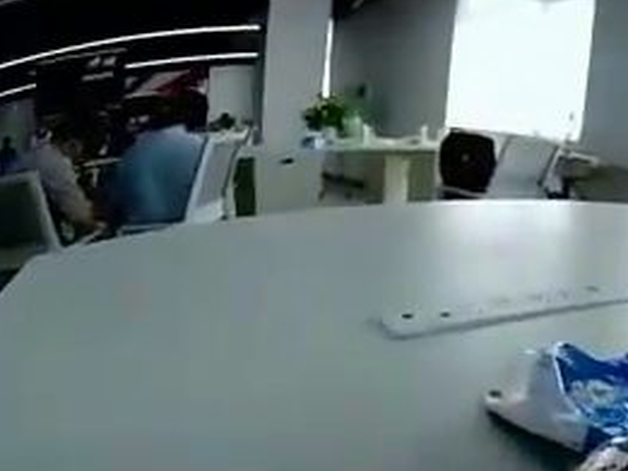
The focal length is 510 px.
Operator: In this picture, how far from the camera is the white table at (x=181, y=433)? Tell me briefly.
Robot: Close to 28.9 cm.
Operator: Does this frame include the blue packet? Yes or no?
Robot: Yes.
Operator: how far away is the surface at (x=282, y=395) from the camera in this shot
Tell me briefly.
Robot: Depth: 32.5 cm.
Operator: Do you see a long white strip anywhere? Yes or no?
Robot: Yes.
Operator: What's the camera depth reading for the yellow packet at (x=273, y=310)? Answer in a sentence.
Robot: This photo doesn't show any yellow packet.
